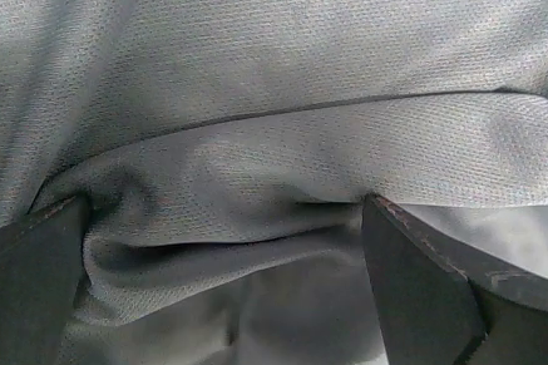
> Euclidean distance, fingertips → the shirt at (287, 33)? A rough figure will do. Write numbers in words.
five centimetres
